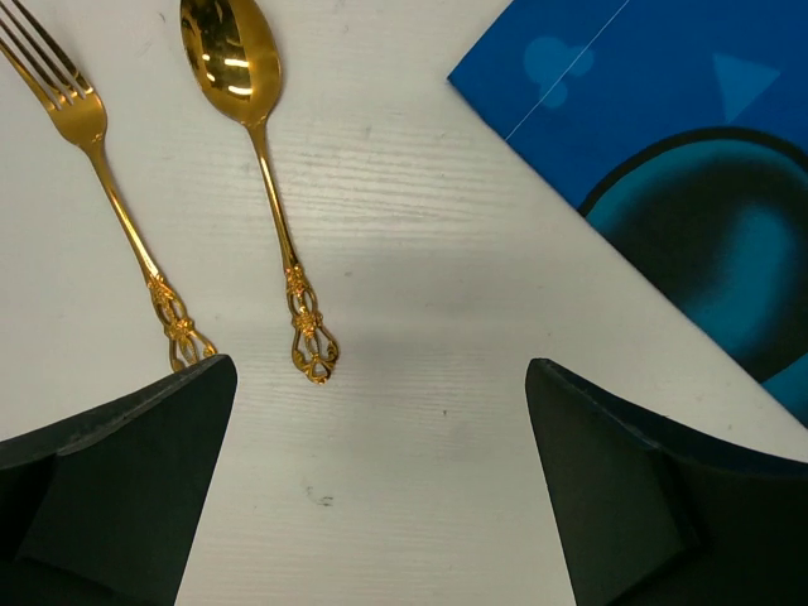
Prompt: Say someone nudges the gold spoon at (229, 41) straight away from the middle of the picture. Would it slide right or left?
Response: left

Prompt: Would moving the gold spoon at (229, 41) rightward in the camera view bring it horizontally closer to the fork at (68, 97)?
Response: no

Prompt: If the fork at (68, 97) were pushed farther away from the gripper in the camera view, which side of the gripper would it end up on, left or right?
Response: left

